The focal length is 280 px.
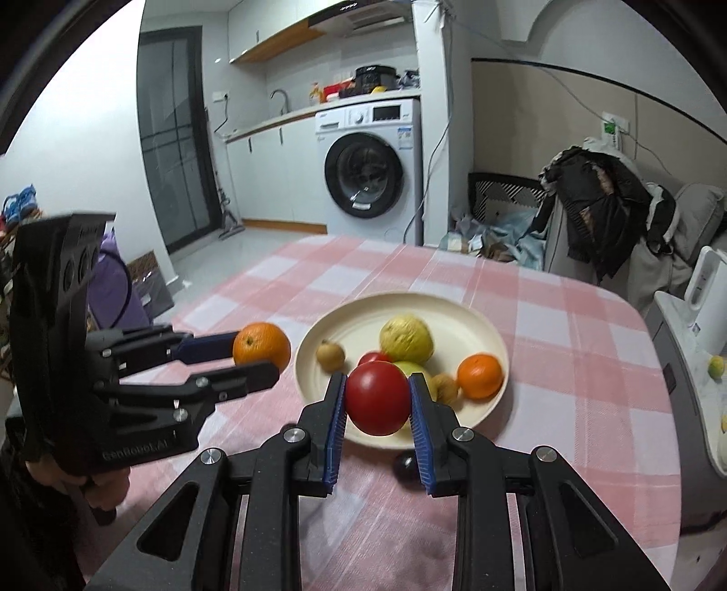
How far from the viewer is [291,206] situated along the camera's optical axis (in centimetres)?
204.2

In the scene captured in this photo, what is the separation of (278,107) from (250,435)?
3.10 meters

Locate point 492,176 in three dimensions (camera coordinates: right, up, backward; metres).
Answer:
(0.745, 0.891, -1.521)

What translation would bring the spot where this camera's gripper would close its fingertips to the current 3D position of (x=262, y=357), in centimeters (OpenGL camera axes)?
(-6.8, 1.2, -2.5)

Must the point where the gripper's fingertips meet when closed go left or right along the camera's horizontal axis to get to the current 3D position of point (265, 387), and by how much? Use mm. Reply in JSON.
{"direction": "left", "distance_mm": 66}

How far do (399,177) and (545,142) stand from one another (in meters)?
0.99

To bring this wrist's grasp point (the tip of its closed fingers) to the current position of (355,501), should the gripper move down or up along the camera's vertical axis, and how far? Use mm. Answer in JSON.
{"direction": "down", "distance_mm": 92}

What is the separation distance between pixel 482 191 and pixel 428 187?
22.29 inches

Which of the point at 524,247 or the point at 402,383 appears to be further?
the point at 524,247

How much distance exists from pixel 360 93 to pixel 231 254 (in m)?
1.53

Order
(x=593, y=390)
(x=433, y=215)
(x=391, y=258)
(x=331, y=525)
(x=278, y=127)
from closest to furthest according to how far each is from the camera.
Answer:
(x=331, y=525) → (x=593, y=390) → (x=391, y=258) → (x=433, y=215) → (x=278, y=127)

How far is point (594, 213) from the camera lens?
65.3 centimetres

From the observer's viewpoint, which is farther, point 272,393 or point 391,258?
point 391,258

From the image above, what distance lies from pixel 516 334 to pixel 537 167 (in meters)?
1.65

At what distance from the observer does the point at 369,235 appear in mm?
1571

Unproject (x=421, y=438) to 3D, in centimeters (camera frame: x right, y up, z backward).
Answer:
(1.4, -3.9, -8.2)

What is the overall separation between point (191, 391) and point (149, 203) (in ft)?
5.44

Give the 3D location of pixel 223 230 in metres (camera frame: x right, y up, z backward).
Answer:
(-1.540, 0.859, -2.416)

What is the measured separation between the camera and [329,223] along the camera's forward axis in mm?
1726

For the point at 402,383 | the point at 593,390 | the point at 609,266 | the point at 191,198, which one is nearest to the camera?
the point at 402,383

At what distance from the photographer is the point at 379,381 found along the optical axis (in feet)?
0.34

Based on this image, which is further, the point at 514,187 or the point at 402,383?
the point at 514,187

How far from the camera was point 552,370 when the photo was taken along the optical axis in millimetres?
238

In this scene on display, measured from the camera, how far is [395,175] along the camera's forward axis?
1.26 metres

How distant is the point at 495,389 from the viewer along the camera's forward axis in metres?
0.20

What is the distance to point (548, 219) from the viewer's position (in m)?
1.17

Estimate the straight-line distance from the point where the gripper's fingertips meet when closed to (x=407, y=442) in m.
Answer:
0.09
